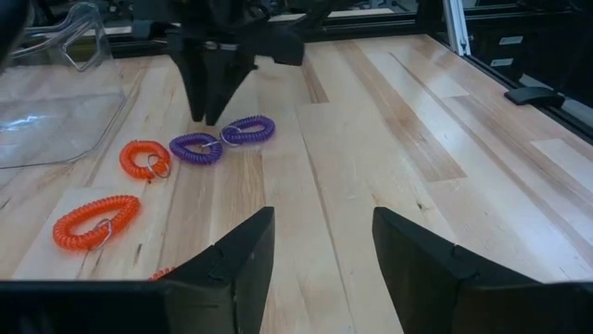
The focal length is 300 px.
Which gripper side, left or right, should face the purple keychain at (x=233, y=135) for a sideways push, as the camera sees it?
left
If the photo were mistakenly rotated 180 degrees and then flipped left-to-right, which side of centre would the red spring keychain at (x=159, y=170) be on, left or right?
left
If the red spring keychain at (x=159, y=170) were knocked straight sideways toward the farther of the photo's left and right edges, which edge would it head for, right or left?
right
